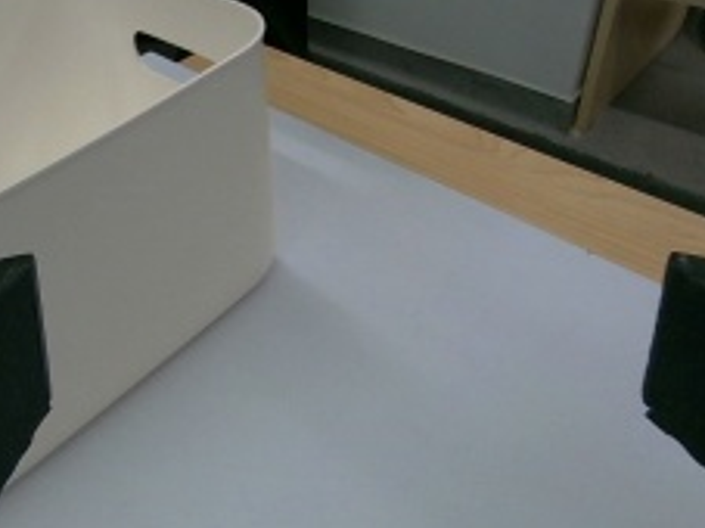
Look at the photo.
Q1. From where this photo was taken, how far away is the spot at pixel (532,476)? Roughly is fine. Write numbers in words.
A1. three hundred millimetres

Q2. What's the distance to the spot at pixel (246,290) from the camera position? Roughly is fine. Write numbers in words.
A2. three hundred sixty-one millimetres

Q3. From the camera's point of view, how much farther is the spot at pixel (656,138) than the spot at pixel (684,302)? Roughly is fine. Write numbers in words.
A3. one thousand four hundred forty-seven millimetres

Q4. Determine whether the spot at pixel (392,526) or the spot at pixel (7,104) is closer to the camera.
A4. the spot at pixel (392,526)

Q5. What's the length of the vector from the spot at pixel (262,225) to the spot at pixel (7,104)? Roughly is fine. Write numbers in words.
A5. one hundred seventy-seven millimetres

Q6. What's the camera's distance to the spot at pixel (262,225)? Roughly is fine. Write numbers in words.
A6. three hundred forty-three millimetres

